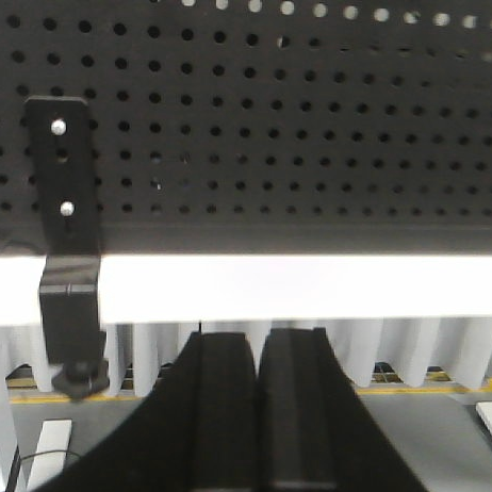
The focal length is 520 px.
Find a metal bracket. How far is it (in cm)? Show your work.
Position in the image: (56, 119)
Endpoints: (48, 248), (99, 244)
Size in pixels = sqrt((99 - 48)**2 + (248 - 244)**2) = 51 px
Real size ~ 2.8 cm
Distance from the camera = focal length * real size / size in pixels = 520 * 2.8 / 51 = 28.5 cm
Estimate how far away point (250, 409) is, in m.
0.09
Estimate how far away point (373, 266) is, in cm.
33.5
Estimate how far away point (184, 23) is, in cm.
25.6
